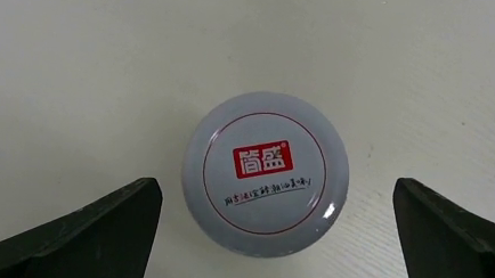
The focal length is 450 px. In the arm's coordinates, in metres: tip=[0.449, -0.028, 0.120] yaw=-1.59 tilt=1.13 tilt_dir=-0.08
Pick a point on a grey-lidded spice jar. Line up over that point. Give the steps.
Grey-lidded spice jar: at (266, 173)
Going straight down, the gripper lands at: (272, 192)
Gap right in the image ≈ -0.002 m
Gap up in the image ≈ 0.007 m
Image right, in the arm's axes = (cos(yaw), sin(yaw)) = (cos(-1.59), sin(-1.59)) = (-0.019, -1.000)
Image up, in the arm's axes = (-sin(yaw), cos(yaw)) = (1.000, -0.019)
Move = gap right * image right + gap up * image up = -0.002 * (-0.019, -1.000) + 0.007 * (1.000, -0.019) = (0.007, 0.002) m
New position = tip + move = (0.449, -0.028) + (0.007, 0.002) = (0.456, -0.026) m
Distance to move = sqrt(0.007^2 + 0.002^2) = 0.007 m
Lined up already (within 0.02 m)? 0.007 < 0.02, so yes
